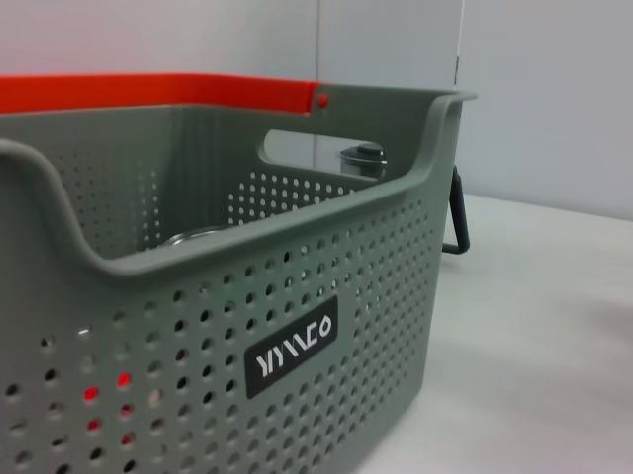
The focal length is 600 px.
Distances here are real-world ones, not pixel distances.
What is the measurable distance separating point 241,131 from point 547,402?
28.9 centimetres

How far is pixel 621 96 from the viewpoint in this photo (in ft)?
2.71

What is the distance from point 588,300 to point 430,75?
0.43 metres

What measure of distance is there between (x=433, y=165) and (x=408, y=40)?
55.2 cm

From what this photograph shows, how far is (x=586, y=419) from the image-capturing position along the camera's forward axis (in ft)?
1.23

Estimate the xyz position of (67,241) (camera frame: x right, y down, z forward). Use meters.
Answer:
(-0.058, 0.000, 0.146)

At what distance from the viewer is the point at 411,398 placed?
14.58 inches

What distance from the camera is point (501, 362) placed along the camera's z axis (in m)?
0.44

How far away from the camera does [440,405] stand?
38.5cm

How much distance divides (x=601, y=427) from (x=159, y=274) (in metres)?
0.31

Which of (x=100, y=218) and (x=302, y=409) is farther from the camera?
(x=100, y=218)

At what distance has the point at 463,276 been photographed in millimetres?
608

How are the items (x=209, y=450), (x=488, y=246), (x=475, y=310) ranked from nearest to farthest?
(x=209, y=450), (x=475, y=310), (x=488, y=246)

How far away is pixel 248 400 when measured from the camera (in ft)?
0.72

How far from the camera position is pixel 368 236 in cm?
26.5

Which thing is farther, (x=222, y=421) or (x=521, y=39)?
(x=521, y=39)

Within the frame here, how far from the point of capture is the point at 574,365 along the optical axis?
440mm

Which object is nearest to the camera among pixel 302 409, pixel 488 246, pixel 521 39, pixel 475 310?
pixel 302 409

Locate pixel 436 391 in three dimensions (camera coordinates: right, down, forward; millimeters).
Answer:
(84, 100, 400)

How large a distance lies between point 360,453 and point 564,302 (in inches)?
12.58

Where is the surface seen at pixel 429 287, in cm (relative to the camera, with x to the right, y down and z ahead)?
(7.0, 2.7, 35.0)

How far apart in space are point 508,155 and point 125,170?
2.148 ft

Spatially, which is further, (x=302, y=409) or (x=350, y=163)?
(x=350, y=163)
